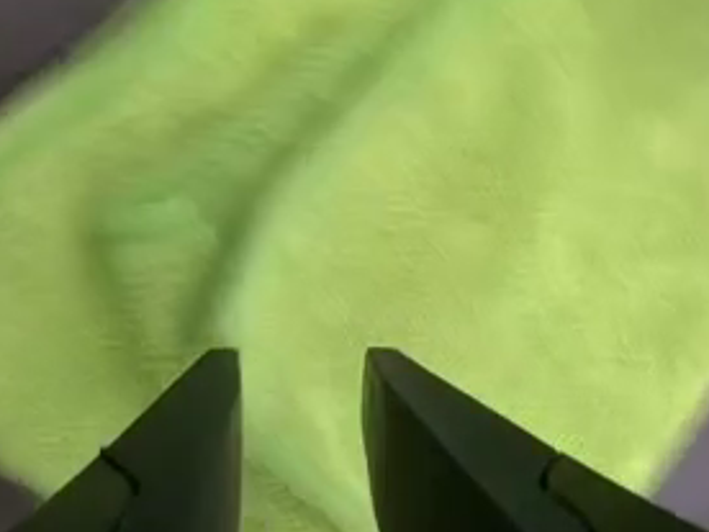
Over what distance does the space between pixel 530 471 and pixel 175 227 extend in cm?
8.1

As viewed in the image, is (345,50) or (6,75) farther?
(345,50)

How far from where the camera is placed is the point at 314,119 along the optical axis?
0.154m

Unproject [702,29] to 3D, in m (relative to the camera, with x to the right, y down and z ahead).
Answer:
(0.085, -0.059, 0.220)

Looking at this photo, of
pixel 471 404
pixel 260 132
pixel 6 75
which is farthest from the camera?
pixel 260 132

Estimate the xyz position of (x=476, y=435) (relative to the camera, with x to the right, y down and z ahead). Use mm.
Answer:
(11, 16, 81)

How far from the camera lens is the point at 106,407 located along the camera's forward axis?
134mm

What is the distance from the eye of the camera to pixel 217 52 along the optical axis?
14.3 centimetres

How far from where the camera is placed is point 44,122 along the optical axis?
0.408 feet

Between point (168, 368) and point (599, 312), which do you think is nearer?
point (168, 368)

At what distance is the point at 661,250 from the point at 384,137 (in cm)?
9.4

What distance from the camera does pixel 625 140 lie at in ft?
0.687

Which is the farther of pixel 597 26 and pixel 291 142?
pixel 597 26

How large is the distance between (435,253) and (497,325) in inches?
0.99

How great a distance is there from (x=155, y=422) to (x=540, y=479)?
0.036 meters

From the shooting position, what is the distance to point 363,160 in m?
0.159

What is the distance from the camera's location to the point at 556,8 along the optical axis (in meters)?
0.188

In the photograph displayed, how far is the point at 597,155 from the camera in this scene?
204 millimetres

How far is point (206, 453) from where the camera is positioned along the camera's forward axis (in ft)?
0.244

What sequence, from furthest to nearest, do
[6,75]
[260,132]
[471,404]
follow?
[260,132] → [6,75] → [471,404]

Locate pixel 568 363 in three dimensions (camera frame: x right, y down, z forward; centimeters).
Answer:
(4.9, 2.2, 20.2)

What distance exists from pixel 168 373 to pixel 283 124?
49 mm

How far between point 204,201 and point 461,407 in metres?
0.069
